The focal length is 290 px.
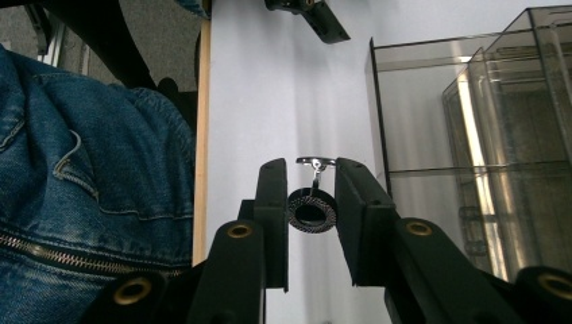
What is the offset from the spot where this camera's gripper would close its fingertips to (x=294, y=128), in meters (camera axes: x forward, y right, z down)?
(0.149, -0.001, -0.036)

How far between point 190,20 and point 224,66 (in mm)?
941

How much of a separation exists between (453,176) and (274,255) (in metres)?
0.22

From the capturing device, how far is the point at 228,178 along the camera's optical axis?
256 mm

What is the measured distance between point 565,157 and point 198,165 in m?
0.26

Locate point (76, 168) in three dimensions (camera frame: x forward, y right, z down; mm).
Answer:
(206, -148, 4)

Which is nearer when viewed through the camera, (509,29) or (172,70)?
(509,29)

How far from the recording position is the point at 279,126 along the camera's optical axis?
0.26 metres

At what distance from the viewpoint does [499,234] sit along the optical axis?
0.628 ft

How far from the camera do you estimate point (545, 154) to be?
155 mm

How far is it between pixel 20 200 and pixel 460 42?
0.982 feet

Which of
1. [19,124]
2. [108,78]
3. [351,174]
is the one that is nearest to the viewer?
[351,174]

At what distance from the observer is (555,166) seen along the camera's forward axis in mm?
150

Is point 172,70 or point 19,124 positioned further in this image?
point 172,70

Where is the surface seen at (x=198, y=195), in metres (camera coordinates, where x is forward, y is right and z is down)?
(0.271, -0.080, 0.031)

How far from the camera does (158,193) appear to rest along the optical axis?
0.891 feet

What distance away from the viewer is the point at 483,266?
0.692 feet

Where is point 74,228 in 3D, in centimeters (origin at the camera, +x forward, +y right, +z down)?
(18.9, -13.7, 4.4)

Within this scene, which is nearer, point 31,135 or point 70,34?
point 31,135

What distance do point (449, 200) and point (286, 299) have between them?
0.506ft

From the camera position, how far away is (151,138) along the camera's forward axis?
11.40 inches

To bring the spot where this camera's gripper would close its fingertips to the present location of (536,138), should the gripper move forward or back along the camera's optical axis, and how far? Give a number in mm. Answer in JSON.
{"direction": "forward", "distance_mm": 49}

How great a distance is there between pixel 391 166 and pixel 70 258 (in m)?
0.24

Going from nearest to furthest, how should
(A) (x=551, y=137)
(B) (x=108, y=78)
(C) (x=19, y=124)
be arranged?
(A) (x=551, y=137)
(C) (x=19, y=124)
(B) (x=108, y=78)

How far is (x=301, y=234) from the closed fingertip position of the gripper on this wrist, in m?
0.14

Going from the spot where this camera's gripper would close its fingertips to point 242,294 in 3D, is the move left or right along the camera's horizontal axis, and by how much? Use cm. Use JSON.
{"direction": "left", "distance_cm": 1.6}

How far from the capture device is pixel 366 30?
27.9 centimetres
